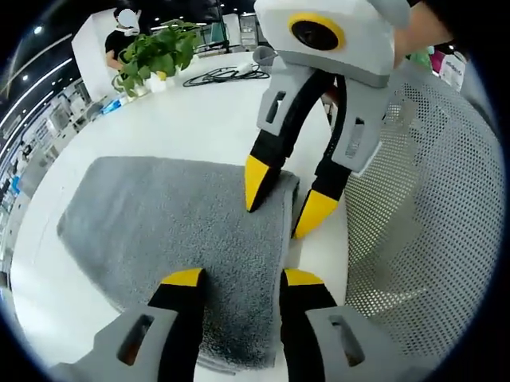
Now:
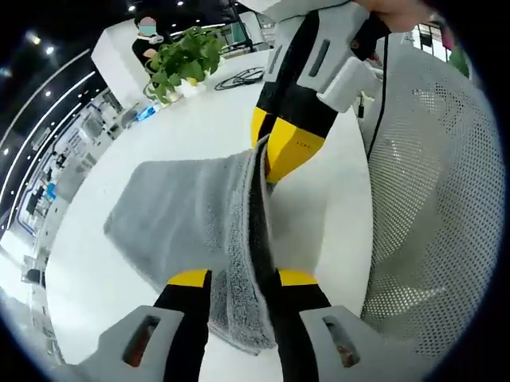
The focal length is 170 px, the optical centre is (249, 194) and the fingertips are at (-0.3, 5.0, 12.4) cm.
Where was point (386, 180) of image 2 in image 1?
[358, 188]
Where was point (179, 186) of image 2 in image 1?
[137, 186]
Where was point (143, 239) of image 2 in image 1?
[98, 245]
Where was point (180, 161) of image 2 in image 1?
[139, 157]
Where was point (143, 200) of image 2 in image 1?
[99, 200]
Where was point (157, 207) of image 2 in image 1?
[113, 208]
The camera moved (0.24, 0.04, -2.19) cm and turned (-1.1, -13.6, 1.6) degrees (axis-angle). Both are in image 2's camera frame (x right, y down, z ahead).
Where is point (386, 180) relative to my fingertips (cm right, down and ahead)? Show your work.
Same point in image 1: (358, 188)
Lens distortion: too large to triangulate
Depth by eye ≈ 14.1 cm
Right of the camera ≈ 15.2 cm
Down from the camera ≈ -1.6 cm
Offset = (right, down, depth) − fingertips = (15.2, -1.6, 14.1) − (-0.3, 5.0, 12.4) = (15.5, -6.6, 1.7) cm
Between the fingers? no
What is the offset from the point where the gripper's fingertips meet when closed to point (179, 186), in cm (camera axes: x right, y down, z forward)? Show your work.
Same point in image 1: (137, 186)
Lens distortion: too large to triangulate
Depth by eye ≈ 23.1 cm
Right of the camera ≈ -10.1 cm
Down from the camera ≈ -1.1 cm
Offset = (right, down, depth) − fingertips = (-10.1, -1.1, 23.1) − (-0.3, 5.0, 12.4) = (-9.8, -6.1, 10.7) cm
Between the fingers? no
